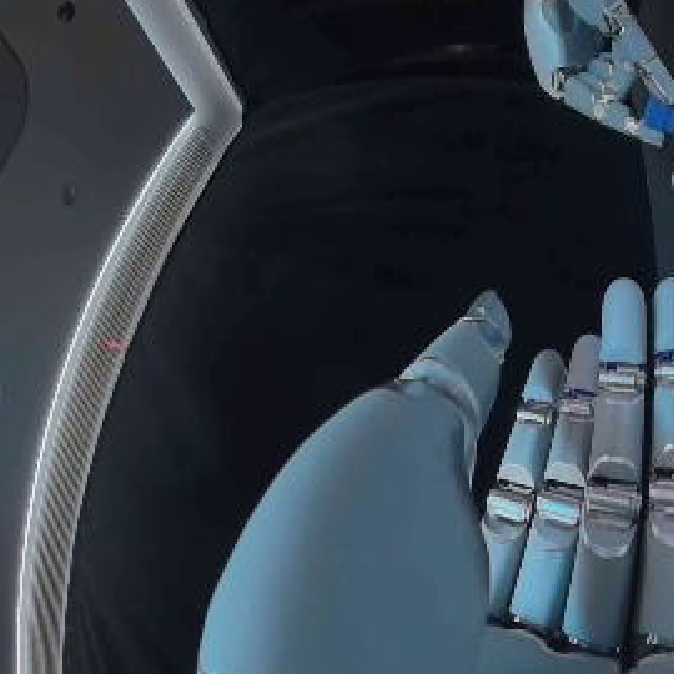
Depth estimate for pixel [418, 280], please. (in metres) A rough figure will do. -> About 0.70 metres.
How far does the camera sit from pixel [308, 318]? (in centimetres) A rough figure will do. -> About 80 centimetres.
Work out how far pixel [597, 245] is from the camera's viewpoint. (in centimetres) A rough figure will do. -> About 54 centimetres.
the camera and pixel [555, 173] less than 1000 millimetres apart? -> Yep.
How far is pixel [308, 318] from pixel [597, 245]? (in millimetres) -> About 636 millimetres.
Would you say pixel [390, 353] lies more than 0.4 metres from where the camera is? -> Yep.
